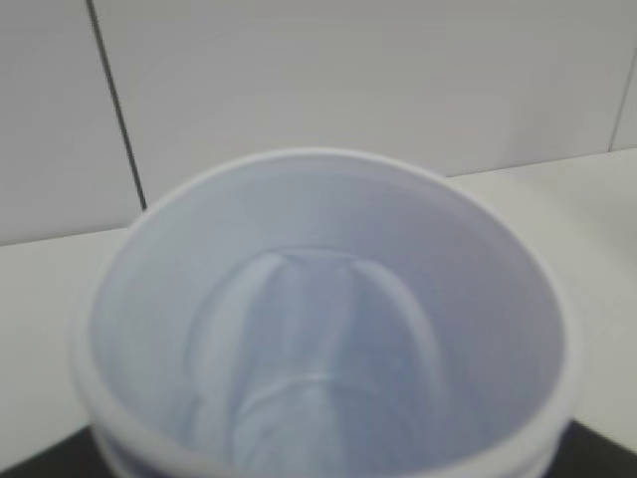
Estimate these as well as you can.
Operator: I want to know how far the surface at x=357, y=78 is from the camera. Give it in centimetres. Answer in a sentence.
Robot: The camera is separated from the surface at x=357, y=78 by 34.6 centimetres.
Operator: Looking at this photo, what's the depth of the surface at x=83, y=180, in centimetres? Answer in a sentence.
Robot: The camera is separated from the surface at x=83, y=180 by 33.9 centimetres.
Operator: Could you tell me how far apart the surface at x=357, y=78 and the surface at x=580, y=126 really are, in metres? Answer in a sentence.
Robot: A string stretched from the surface at x=357, y=78 to the surface at x=580, y=126 would measure 0.209 metres.
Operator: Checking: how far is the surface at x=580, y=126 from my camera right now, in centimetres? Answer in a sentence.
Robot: The estimated depth of the surface at x=580, y=126 from the camera is 42.0 centimetres.
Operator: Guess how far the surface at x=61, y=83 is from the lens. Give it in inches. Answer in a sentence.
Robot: Along the camera's viewing axis, the surface at x=61, y=83 is 11.9 inches out.
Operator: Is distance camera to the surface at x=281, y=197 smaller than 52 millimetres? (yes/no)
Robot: No.
